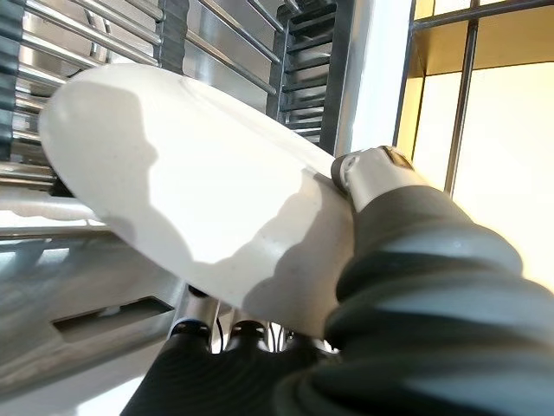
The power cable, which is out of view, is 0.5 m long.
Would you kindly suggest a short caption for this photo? Gripper at a white plate by metal racks
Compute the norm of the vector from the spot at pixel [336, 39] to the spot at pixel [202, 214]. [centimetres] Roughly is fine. ~23 cm
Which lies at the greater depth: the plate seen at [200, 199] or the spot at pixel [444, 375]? The plate seen at [200, 199] is farther.
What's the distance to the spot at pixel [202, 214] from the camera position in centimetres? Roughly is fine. The camera is 8 cm from the spot at pixel [202, 214].
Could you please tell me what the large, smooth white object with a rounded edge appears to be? A white plate
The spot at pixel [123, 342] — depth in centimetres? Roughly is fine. 10 cm or so.
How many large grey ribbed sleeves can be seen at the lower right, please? There is one large grey ribbed sleeve at the lower right.
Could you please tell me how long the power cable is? 0.5 m
